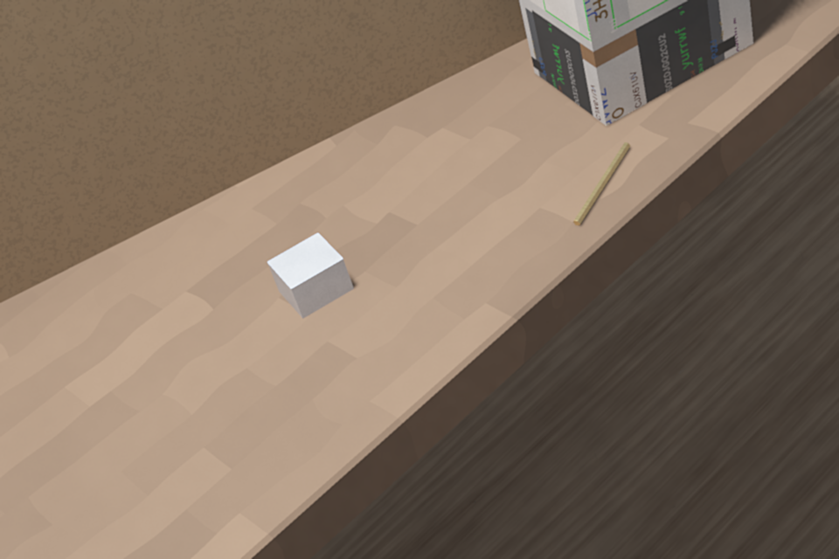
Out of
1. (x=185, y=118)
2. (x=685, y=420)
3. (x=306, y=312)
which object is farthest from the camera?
(x=685, y=420)

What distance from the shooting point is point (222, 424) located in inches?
25.11

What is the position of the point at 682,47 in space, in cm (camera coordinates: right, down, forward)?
(13.2, -11.6, 72.7)

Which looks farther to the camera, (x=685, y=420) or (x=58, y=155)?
(x=685, y=420)

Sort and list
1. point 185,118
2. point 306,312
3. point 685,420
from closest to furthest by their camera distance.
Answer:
point 306,312 → point 185,118 → point 685,420

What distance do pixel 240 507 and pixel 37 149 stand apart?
0.22 m

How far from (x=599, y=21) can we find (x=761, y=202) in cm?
95.3

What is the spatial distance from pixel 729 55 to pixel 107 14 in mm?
313

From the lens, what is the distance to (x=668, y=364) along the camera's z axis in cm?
145.5

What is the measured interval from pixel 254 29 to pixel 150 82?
58mm

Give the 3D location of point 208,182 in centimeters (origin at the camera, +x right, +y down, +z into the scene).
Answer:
(-11.0, -5.1, 75.6)

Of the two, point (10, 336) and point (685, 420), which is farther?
point (685, 420)

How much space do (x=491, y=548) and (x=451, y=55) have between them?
0.67 meters

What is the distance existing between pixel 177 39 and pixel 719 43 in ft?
0.89

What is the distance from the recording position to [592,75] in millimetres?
712

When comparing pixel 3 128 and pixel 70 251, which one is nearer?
pixel 3 128

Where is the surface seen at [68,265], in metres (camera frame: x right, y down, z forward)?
(-0.180, -0.007, 0.744)

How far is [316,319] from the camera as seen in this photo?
0.67 metres

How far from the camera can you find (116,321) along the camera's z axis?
0.71m

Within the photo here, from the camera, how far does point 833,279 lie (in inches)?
58.60

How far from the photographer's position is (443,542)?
1357 millimetres

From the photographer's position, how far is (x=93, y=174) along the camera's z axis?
0.72 meters

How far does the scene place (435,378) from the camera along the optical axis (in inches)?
24.75
